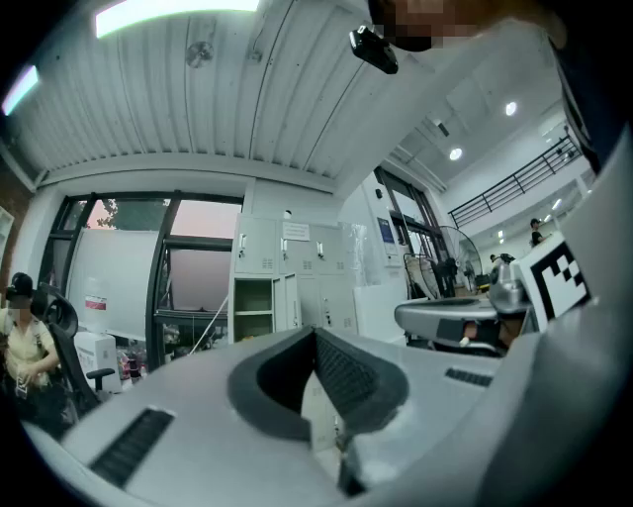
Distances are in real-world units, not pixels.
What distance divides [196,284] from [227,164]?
142.0 cm

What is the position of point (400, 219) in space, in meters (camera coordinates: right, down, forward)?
(1.992, -0.816, 3.197)

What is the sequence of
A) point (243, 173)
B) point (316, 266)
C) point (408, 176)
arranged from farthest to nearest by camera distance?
1. point (408, 176)
2. point (243, 173)
3. point (316, 266)

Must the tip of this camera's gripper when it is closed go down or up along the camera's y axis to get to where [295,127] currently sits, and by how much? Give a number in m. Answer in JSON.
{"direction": "up", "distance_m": 1.407}

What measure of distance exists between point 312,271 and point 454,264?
138.0 cm

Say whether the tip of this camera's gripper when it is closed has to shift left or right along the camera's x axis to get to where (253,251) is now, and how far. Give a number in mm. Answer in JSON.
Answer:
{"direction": "left", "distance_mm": 420}

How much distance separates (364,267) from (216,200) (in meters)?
1.987

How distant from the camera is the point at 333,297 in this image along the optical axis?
3.536 ft

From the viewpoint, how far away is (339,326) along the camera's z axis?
1015 millimetres

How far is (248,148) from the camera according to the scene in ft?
4.758

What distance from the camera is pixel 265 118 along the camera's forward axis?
3.802 ft

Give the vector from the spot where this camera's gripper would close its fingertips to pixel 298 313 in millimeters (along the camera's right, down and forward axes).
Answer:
(-95, 246, 607)

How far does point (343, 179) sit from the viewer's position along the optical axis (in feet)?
6.148

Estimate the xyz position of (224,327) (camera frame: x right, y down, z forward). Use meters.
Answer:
(-0.926, 0.744, 1.287)

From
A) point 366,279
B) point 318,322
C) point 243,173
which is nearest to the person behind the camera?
point 318,322

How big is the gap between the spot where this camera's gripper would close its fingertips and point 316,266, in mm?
995

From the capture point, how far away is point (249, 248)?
0.950 meters

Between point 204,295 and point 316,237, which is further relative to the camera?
point 204,295

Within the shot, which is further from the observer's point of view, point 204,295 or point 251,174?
point 251,174

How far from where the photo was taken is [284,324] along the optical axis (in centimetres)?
79.3

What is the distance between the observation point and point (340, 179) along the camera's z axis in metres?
1.934

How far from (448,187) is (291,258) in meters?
7.496

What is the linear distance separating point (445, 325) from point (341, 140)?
1.971 m

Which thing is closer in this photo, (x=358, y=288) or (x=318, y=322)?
(x=318, y=322)

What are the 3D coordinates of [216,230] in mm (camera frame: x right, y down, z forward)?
(-1204, -288, 1607)

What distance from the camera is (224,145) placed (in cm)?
133.3

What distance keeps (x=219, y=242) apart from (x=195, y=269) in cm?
41.0
